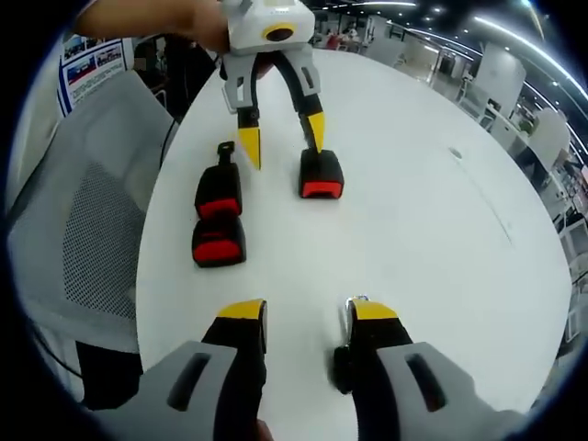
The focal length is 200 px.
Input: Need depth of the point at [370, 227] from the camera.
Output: 22.0 cm
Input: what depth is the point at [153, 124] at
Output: 28.0 cm
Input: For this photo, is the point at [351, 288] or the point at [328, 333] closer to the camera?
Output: The point at [328, 333]
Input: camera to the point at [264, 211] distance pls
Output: 22.2 cm
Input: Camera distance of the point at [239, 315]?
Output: 8.7 cm
